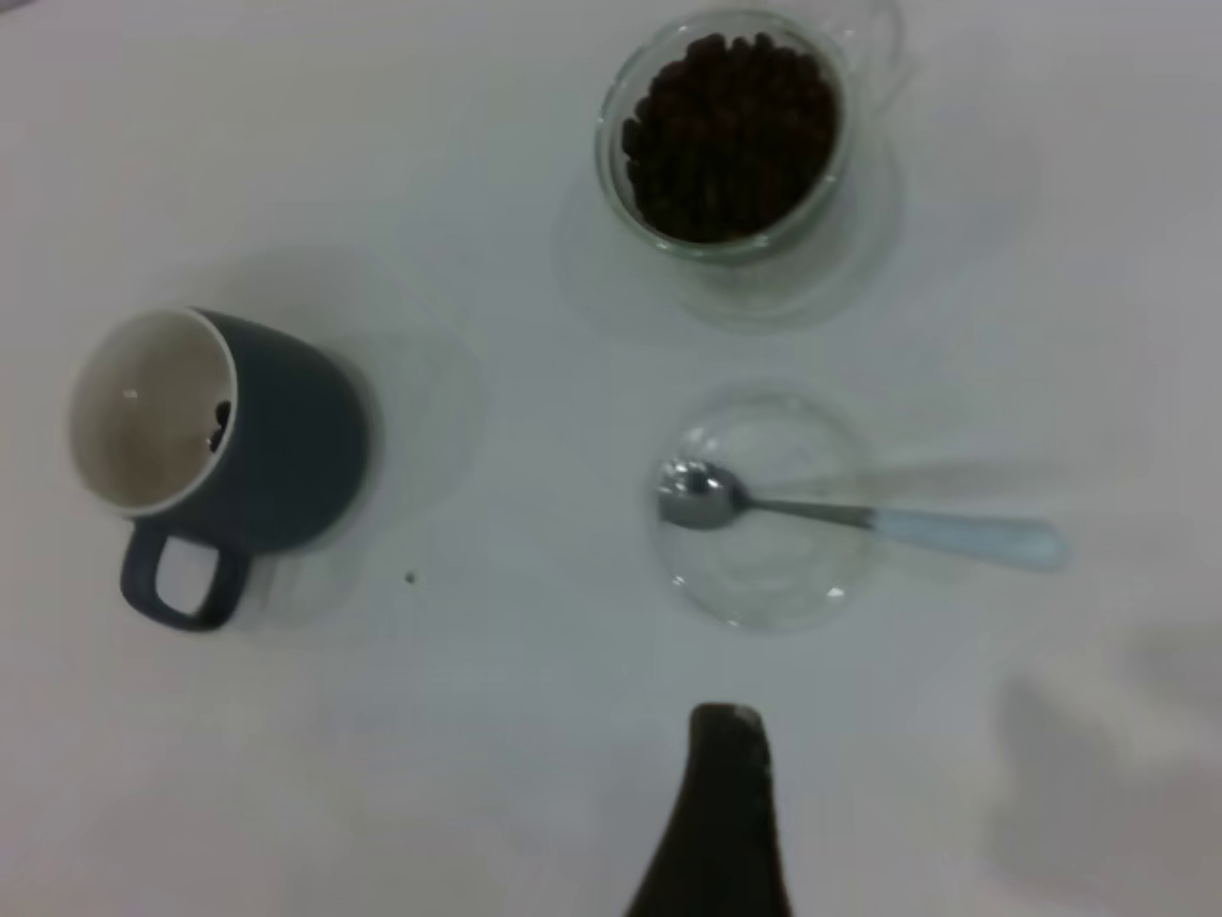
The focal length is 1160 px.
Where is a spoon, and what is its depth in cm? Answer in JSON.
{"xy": [701, 497], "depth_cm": 43.1}
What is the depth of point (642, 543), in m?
0.44
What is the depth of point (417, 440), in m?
0.49
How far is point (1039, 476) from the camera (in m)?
0.40
